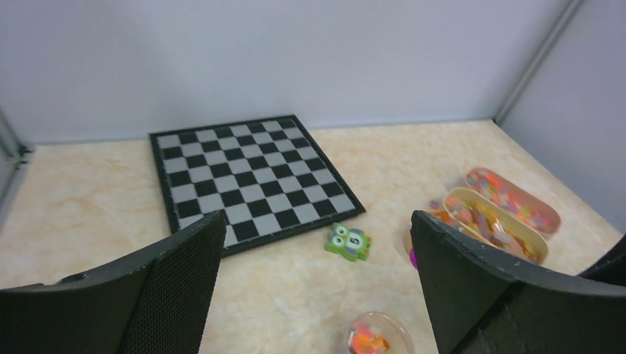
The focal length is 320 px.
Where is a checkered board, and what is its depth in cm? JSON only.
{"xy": [249, 169], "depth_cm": 59.8}
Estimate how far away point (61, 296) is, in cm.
5.3
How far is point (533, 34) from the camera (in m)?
0.803
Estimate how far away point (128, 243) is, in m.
0.472
